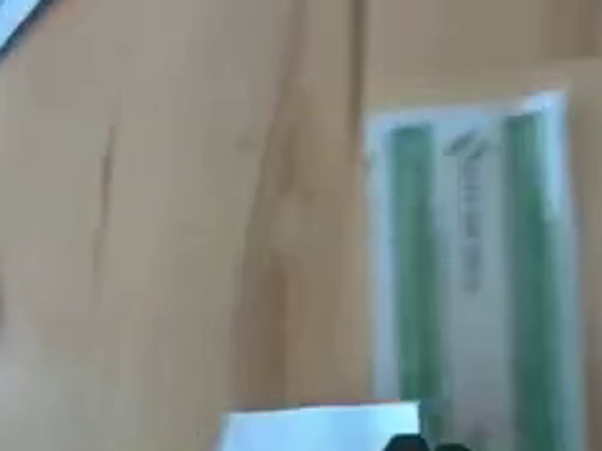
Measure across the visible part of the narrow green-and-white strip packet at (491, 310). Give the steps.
Actual size ≈ 3.5 cm
Endpoints: (373, 316), (576, 306)
Size in pixels = √((576 − 373)² + (316 − 306)²) = 203 px
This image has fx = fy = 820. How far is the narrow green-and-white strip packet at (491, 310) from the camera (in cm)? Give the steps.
Distance = focal length × actual size ÷ size in pixels = 820 × 3.5 ÷ 203 = 14.1 cm
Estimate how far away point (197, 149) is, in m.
0.162
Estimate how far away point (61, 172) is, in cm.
17.3
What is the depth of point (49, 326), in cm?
17.0
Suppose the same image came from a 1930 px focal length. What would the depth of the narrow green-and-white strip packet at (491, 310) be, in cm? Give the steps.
Distance = focal length × actual size ÷ size in pixels = 1930 × 3.5 ÷ 203 = 33.3 cm
